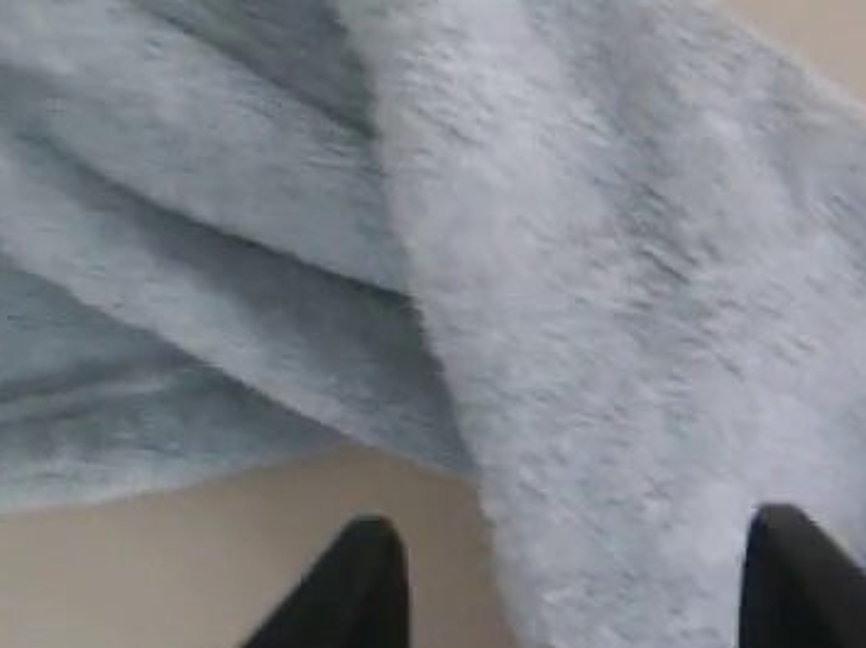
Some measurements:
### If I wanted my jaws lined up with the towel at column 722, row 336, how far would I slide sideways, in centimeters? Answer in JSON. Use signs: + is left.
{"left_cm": -2.7}

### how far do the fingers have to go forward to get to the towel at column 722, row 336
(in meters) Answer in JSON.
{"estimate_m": 0.083}

